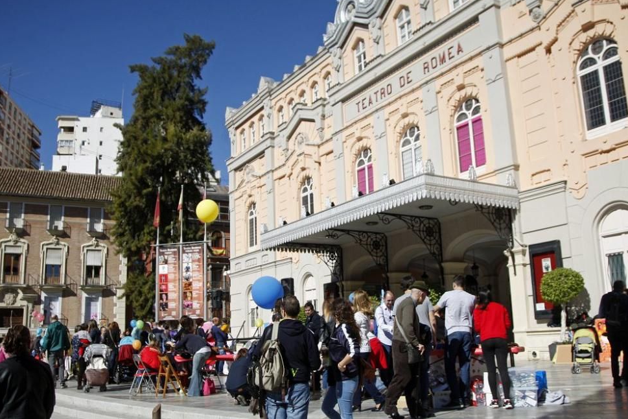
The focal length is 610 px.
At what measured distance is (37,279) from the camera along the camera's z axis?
145 ft

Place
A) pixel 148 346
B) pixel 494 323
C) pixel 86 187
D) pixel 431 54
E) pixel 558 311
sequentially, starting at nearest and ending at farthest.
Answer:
pixel 494 323 → pixel 148 346 → pixel 558 311 → pixel 431 54 → pixel 86 187

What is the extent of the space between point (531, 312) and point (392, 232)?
6046 mm

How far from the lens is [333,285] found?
22484 mm

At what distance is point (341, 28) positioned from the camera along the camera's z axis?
943 inches

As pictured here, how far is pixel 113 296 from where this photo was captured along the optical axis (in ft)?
150

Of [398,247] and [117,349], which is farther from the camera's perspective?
[398,247]

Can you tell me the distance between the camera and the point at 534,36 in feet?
55.7

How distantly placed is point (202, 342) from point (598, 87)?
1155 centimetres

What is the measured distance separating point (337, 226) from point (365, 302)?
450 inches

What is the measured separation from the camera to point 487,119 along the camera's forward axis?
18013mm

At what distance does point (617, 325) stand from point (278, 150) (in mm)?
20487

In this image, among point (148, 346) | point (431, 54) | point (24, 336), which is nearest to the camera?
point (24, 336)

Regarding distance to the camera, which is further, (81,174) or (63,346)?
(81,174)

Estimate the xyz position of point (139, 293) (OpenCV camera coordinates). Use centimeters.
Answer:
(-907, 435, 3170)

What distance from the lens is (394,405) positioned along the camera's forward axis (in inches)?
307

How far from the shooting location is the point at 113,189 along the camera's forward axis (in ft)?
108

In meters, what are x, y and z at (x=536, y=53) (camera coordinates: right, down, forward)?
(6.15, -4.30, 16.93)

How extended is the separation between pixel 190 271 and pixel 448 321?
12071 millimetres

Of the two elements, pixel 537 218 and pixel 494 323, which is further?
pixel 537 218

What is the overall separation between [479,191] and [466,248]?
3.25 metres

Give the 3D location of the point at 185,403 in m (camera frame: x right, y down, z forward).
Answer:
(-2.36, 3.56, 11.26)

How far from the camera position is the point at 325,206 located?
81.3 ft
